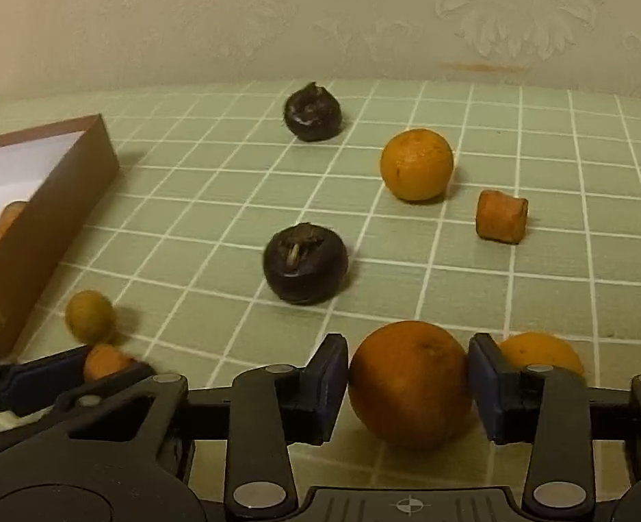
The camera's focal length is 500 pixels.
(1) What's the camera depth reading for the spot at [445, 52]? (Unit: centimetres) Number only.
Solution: 38.9
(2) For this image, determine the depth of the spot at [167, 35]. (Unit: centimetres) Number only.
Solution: 46.4
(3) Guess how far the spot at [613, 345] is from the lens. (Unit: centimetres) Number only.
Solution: 18.0
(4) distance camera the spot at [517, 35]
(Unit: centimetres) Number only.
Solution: 35.8
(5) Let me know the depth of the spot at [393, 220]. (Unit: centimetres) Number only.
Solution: 26.5
